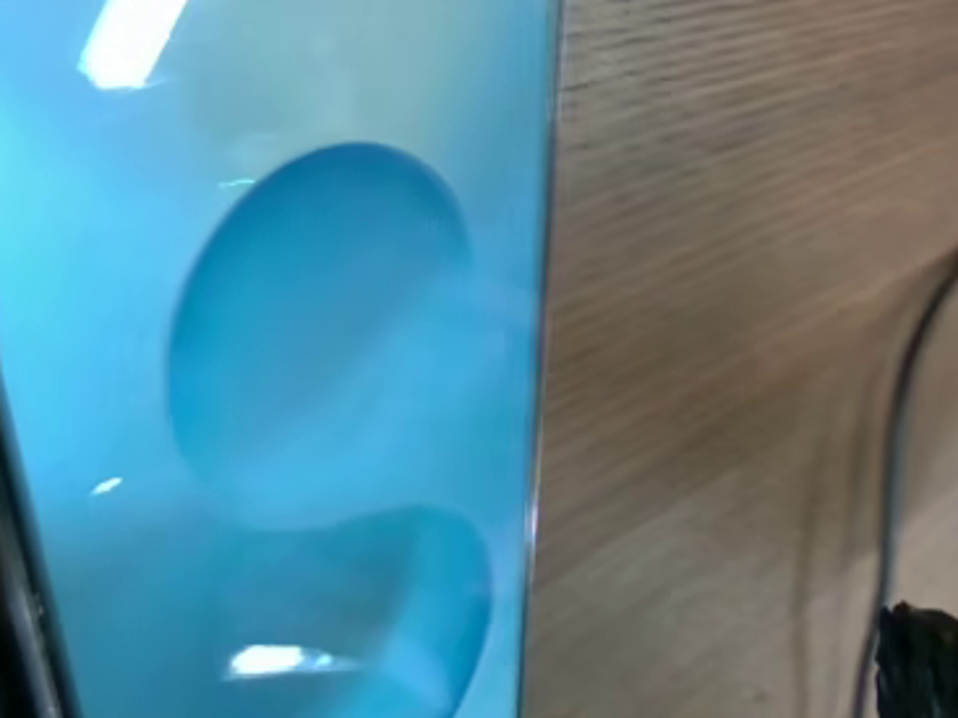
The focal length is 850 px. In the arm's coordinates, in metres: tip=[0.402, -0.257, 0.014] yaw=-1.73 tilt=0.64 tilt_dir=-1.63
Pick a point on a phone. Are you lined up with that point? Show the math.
Phone: at (210, 66)
Where the gripper would land if it went straight down: (398, 548)
Offset right in the image ~ -0.018 m
Offset up in the image ~ 0.061 m
Image right, in the arm's axes = (cos(yaw), sin(yaw)) = (cos(-1.73), sin(-1.73)) = (-0.159, -0.987)
Image up, in the arm's axes = (-sin(yaw), cos(yaw)) = (0.987, -0.159)
Move = offset right * image right + offset up * image up = -0.018 * (-0.159, -0.987) + 0.061 * (0.987, -0.159) = (0.063, 0.008) m
Goal = tip + move = (0.402, -0.257) + (0.063, 0.008) = (0.465, -0.249) m
Distance to move = sqrt(0.063**2 + 0.008**2) = 0.064 m
Lined up (within 0.02 m)? 0.064 >= 0.02, so no
